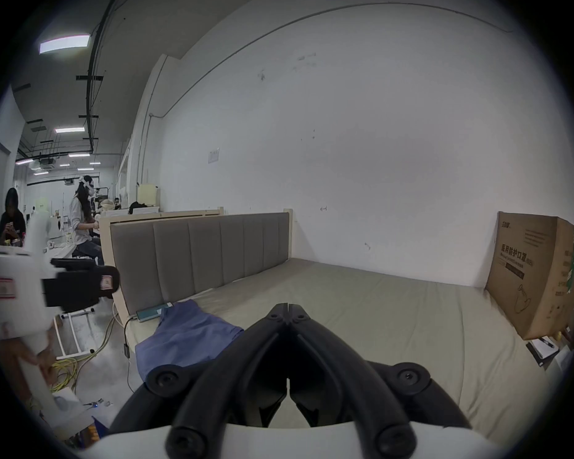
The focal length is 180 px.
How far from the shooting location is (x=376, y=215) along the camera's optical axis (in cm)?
103.9

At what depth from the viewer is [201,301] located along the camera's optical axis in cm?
65.7

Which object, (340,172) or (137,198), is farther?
(137,198)

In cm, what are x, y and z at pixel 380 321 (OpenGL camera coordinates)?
(35.0, -34.3, -53.8)

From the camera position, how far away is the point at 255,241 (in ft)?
3.387

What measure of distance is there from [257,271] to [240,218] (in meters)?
0.365

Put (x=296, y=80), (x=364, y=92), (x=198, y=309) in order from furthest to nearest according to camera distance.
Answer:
(x=296, y=80) → (x=364, y=92) → (x=198, y=309)

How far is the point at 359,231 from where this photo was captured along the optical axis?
1111 millimetres

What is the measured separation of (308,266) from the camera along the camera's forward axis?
1174 millimetres

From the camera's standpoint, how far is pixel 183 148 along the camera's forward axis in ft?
7.911

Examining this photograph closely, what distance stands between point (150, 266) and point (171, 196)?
284.9 cm

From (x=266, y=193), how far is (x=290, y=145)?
452 millimetres

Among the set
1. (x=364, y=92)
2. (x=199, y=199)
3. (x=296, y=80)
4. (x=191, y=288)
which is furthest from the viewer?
(x=199, y=199)

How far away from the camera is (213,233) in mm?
781

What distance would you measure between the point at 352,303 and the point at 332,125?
45.81 inches

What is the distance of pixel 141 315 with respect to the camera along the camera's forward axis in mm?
455

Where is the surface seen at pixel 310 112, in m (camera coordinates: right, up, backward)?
(0.187, 0.934, -1.195)

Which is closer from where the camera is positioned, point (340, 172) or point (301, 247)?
point (340, 172)

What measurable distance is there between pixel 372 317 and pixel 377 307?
0.091 metres

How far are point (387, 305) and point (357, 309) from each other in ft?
0.496

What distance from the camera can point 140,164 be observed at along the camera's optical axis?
2903 millimetres

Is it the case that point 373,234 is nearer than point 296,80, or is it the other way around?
point 373,234

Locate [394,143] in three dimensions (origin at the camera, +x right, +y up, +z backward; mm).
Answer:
(687, 556, -908)
